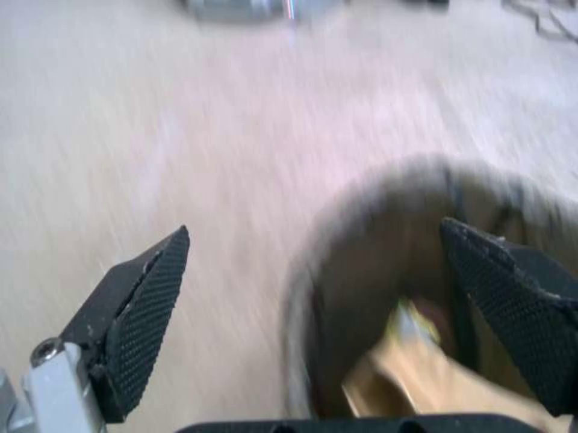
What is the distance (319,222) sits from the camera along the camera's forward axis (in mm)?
481

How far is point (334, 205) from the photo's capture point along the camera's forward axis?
0.502 meters
